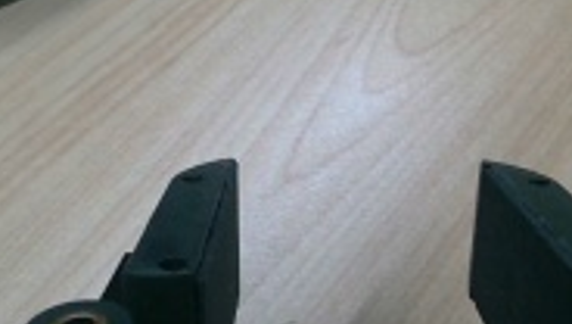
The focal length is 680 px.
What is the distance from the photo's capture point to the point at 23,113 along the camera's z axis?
0.167 meters

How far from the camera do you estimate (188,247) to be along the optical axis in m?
0.076

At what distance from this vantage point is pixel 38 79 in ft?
0.568

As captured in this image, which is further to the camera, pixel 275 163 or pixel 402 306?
pixel 275 163

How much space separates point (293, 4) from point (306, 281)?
8.0cm

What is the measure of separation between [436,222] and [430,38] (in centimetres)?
5.3

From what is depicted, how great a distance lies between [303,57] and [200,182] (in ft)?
0.277

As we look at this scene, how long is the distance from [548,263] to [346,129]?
85 mm

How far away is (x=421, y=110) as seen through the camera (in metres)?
0.159

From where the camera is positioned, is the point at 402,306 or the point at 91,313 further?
the point at 402,306

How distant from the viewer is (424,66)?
0.546 feet

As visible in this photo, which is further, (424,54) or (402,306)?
(424,54)

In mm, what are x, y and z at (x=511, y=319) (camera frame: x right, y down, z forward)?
(29, 20, 87)

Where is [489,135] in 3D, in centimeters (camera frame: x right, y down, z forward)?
(4.7, -0.6, 15.4)

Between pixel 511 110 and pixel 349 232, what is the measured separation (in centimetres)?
5.0

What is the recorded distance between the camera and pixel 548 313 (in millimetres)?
77

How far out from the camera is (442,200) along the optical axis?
14.5 centimetres

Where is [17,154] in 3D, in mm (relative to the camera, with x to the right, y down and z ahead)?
(-64, -2, 160)

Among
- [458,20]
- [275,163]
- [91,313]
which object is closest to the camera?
[91,313]

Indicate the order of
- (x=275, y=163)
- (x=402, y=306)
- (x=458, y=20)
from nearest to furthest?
(x=402, y=306)
(x=275, y=163)
(x=458, y=20)

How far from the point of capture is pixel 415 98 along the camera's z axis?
161 millimetres

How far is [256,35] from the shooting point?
17.7 centimetres
